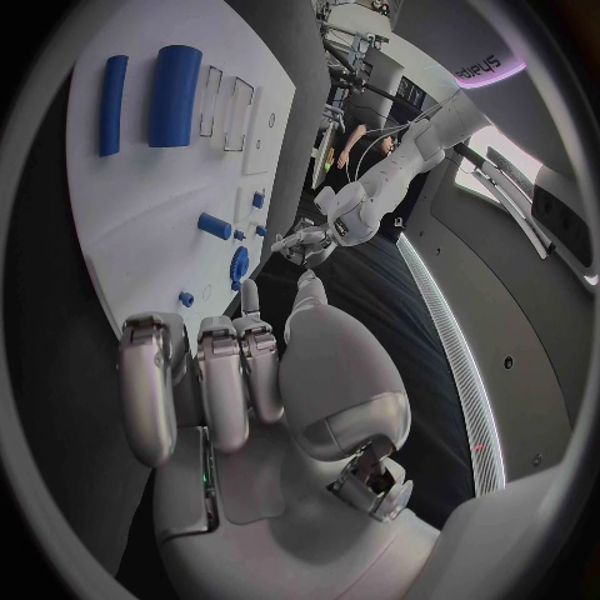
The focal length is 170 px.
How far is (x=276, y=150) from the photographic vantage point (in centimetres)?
28.1

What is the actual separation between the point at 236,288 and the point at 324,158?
1.61m

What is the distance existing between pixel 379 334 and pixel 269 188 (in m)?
1.04

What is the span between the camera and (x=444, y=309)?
4.576ft

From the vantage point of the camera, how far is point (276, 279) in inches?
41.29

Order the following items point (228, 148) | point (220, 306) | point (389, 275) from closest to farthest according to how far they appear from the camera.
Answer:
1. point (228, 148)
2. point (220, 306)
3. point (389, 275)

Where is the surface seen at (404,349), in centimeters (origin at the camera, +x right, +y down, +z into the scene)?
(80.0, 29.3, 106.5)

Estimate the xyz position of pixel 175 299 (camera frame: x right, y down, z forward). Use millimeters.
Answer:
(-126, 0, 153)

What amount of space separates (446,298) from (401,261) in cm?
103.6

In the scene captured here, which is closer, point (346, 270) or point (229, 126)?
point (229, 126)

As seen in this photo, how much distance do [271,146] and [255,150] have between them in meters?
0.06

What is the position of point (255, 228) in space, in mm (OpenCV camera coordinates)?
(-85, -123, 347)

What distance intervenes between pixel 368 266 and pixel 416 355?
2.839ft

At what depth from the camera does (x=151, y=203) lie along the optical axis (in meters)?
0.10

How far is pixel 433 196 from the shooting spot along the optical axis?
81.37 inches

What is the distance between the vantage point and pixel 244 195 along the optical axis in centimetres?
23.5

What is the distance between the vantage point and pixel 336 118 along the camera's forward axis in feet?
3.55

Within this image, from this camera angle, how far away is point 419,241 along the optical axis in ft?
7.36

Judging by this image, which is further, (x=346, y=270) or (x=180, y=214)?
(x=346, y=270)

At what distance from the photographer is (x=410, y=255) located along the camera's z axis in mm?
2365

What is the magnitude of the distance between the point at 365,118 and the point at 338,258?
113.4cm

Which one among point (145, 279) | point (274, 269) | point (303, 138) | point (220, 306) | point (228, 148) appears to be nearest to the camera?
point (145, 279)

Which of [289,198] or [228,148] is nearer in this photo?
[228,148]
